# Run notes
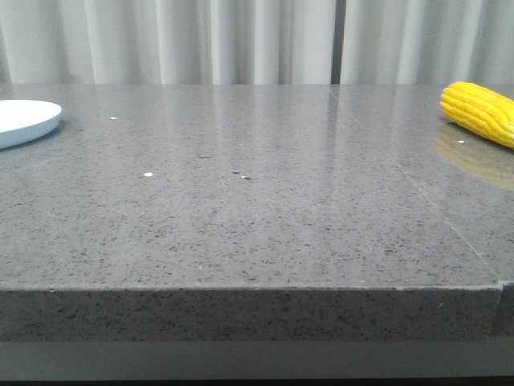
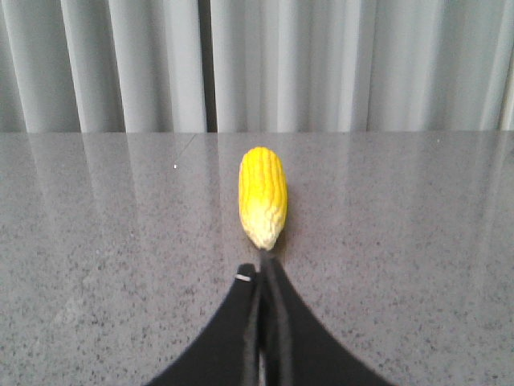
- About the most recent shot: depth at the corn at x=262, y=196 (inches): 13
